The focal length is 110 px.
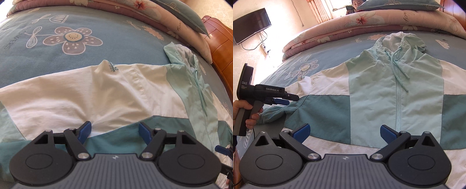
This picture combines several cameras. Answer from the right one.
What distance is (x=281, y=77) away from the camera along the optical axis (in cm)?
60.0

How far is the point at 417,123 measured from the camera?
160mm

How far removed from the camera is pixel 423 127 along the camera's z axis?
14.9cm

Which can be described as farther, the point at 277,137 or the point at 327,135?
the point at 327,135

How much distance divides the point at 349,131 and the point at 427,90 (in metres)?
0.19

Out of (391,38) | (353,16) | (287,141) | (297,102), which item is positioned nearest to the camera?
(287,141)

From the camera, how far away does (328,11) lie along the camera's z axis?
179.7 cm

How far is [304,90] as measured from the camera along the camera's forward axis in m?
0.32

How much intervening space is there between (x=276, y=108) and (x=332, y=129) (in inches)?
8.83

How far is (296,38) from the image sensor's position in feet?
3.05

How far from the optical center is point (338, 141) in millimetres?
190

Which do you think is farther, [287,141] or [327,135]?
[327,135]

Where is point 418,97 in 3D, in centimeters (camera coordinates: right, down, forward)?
(15.6, -0.6, 19.5)

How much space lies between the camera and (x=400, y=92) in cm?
22.4

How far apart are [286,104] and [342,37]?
747 mm

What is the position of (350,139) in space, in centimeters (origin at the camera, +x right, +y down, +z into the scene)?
(0.9, 7.0, 18.6)

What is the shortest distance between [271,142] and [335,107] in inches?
7.58

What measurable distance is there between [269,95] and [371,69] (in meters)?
0.28

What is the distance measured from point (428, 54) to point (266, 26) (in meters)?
2.07

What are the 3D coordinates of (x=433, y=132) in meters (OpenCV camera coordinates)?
(0.150, 0.054, 0.135)

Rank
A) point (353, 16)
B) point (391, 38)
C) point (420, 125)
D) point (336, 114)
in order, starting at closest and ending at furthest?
point (420, 125) < point (336, 114) < point (391, 38) < point (353, 16)

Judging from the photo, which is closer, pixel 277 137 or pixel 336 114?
pixel 277 137

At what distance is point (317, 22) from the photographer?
81.15 inches
